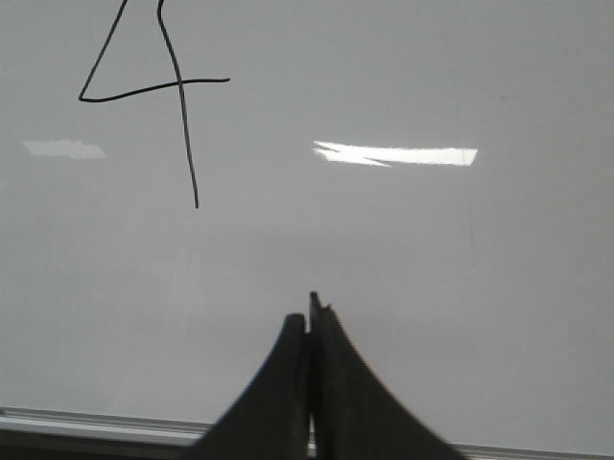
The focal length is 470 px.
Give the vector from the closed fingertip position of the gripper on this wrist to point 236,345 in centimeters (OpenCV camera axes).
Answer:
(-5.4, 6.5, 24.5)

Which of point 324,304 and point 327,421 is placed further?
point 324,304

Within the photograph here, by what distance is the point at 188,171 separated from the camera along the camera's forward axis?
35.3cm

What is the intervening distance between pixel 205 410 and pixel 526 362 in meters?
0.241

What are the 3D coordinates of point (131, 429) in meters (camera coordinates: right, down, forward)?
(-0.133, 0.164, 0.369)

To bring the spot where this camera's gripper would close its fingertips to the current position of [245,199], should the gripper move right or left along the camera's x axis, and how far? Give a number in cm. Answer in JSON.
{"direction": "left", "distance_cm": 4.7}

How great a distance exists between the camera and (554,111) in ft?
1.049

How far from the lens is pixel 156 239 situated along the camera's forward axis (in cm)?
36.0

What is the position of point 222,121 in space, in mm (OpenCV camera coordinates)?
(-60, -72, 347)

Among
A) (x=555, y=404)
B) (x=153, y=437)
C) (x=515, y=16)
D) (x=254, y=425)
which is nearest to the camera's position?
(x=254, y=425)

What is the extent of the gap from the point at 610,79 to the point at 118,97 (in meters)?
0.343

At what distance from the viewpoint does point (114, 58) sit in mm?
353

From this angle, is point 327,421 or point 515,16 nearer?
point 327,421

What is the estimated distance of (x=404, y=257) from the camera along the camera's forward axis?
341 mm

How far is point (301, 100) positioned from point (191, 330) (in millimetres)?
192

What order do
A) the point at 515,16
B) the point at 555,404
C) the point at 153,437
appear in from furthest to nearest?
1. the point at 153,437
2. the point at 555,404
3. the point at 515,16

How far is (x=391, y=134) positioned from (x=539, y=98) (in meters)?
0.100

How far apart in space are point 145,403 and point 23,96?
0.254 m

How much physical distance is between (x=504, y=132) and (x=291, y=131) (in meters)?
0.147

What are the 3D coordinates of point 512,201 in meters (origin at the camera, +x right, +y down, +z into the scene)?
(0.144, -0.012, 0.328)

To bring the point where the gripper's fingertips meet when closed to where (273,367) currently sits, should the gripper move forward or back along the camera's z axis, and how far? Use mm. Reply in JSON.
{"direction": "back", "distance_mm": 30}

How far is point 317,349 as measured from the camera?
9.4 cm

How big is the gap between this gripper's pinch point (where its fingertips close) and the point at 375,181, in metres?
0.234

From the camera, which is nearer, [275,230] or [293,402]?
[293,402]

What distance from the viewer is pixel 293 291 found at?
1.158 ft

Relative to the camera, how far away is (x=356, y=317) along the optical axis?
0.350 m

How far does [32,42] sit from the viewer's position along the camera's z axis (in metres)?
0.358
